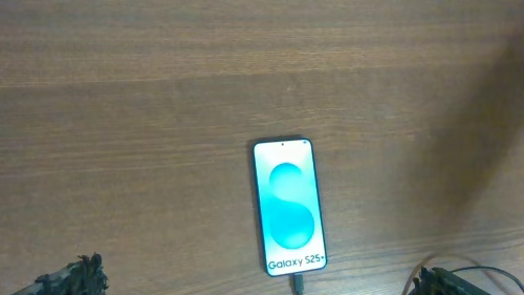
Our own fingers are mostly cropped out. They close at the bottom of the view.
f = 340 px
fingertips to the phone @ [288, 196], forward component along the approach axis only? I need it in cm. Roughly 27.8 centimeters.
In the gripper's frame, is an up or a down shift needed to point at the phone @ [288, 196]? Down.
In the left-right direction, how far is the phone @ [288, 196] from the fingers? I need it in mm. Right 26 millimeters.
